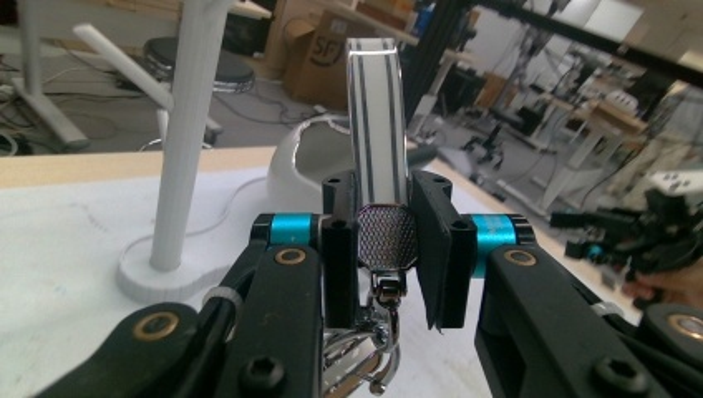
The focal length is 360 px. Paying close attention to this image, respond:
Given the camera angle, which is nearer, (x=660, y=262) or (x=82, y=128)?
(x=660, y=262)

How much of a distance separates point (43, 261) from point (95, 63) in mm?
2207

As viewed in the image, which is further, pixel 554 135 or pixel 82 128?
pixel 554 135

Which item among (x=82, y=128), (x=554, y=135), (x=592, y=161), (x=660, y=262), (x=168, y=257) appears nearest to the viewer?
(x=168, y=257)

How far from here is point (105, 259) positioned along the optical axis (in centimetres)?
25.8

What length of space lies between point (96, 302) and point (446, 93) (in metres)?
4.18

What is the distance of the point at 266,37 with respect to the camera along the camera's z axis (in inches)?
109.66

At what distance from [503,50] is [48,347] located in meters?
4.36

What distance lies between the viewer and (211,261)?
10.88 inches

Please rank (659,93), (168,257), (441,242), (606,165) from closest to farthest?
(441,242), (168,257), (659,93), (606,165)

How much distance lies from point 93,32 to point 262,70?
2.86 m

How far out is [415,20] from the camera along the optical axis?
2191 millimetres

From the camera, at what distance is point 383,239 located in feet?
0.34

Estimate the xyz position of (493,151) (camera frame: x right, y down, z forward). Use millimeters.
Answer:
(1290, -433, 3277)

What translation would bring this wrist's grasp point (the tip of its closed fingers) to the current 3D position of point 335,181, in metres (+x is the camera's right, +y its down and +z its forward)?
(-0.015, -0.013, 0.007)

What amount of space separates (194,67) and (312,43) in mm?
2507

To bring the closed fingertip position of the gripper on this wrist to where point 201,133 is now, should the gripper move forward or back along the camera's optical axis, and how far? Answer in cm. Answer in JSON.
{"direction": "forward", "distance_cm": 10.0}

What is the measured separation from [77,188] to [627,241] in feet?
1.84

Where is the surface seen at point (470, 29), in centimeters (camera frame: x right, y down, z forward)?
(113.9, -164.0, 345.1)

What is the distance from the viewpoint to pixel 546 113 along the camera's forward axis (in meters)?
4.12

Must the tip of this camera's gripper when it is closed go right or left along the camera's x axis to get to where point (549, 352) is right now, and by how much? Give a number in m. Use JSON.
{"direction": "right", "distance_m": 0.018}

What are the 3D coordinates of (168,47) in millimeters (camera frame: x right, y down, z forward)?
(-542, -449, 1056)

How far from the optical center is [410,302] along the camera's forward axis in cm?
34.4

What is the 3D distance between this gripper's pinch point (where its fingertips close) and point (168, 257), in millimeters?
197

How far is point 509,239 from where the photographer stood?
0.282ft

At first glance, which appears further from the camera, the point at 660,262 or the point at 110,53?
the point at 660,262

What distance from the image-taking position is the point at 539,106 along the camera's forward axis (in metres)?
4.09
